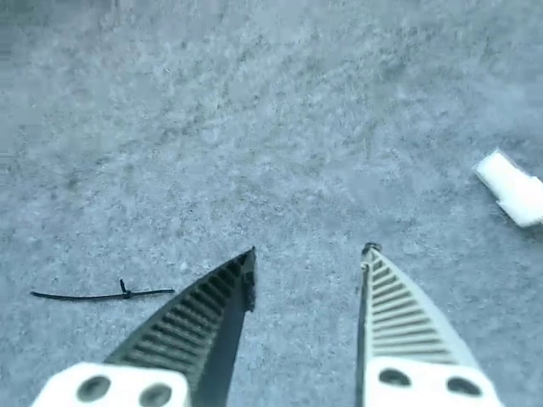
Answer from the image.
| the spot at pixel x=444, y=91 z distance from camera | 21 cm |
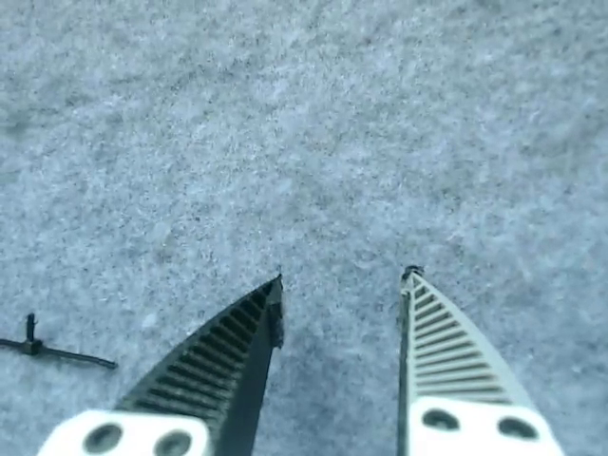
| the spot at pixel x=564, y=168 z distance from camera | 12 cm |
